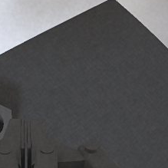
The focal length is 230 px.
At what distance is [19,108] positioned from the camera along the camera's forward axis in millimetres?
204

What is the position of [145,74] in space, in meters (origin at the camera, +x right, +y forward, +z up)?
(0.072, 0.264, 0.010)

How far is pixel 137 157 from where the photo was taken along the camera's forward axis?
0.21 m

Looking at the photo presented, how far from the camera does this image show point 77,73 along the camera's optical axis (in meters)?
0.24

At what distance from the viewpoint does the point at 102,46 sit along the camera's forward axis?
266 millimetres

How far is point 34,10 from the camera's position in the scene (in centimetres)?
26.7

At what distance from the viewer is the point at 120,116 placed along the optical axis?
22.9 cm

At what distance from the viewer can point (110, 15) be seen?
296mm

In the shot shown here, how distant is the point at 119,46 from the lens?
274mm

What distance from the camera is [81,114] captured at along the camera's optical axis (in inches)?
8.61
